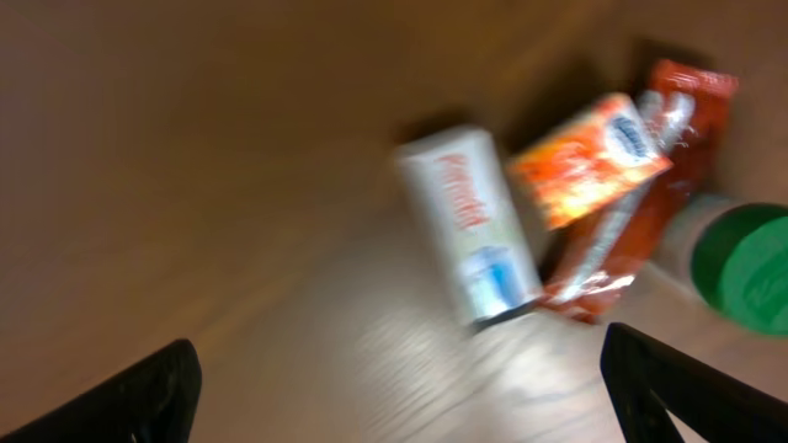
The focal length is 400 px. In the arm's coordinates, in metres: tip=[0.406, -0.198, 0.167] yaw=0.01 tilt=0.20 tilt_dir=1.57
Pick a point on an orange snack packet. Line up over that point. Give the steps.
Orange snack packet: at (597, 158)
Where the gripper would land: (391, 213)
Error right in the picture: about 0.111 m
Error up in the picture: about 0.039 m
Picture right, in the arm's axes = (cos(yaw), sin(yaw)) = (cos(0.01), sin(0.01)) = (1.000, 0.010)
Picture up, in the arm's axes = (-sin(yaw), cos(yaw)) = (-0.010, 1.000)
Move = error right * picture right + error up * picture up = 0.111 * (1.000, 0.010) + 0.039 * (-0.010, 1.000) = (0.111, 0.040) m
Goal = tip + move = (0.406, -0.198) + (0.111, 0.040) = (0.517, -0.158) m
Length of the move = sqrt(0.111^2 + 0.040^2) = 0.118 m
Lined up already (within 0.02 m)? 0.118 >= 0.02, so no
